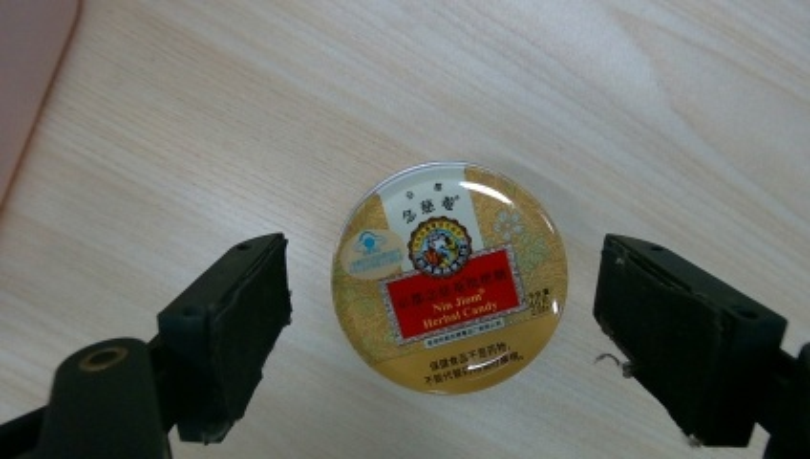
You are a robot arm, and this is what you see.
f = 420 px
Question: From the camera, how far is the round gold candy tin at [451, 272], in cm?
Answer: Approx. 12.0 cm

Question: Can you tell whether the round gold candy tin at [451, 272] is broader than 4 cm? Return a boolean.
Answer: True

